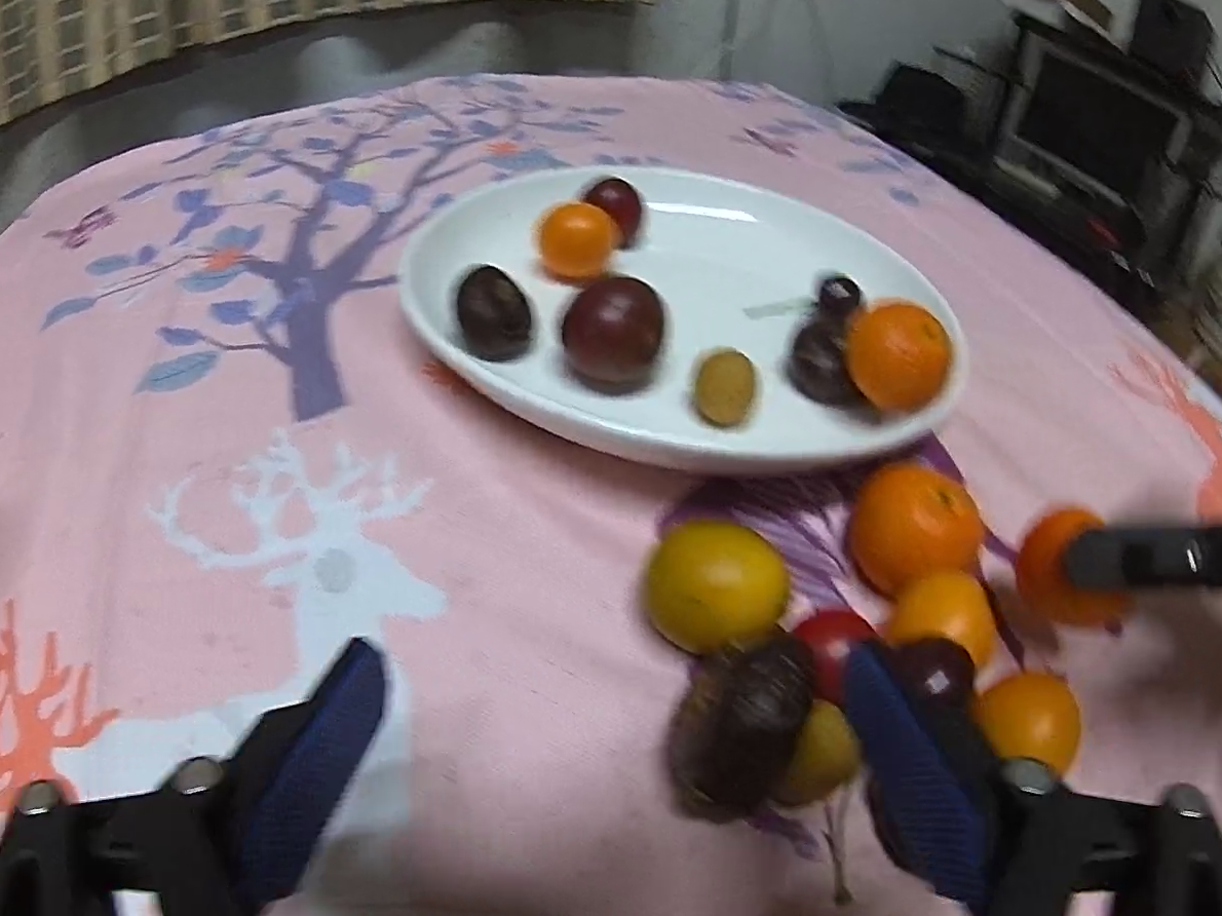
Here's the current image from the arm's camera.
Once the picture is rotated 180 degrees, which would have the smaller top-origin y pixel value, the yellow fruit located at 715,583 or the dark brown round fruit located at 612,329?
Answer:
the yellow fruit
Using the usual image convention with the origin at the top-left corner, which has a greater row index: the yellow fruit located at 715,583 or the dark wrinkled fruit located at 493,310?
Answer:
the yellow fruit
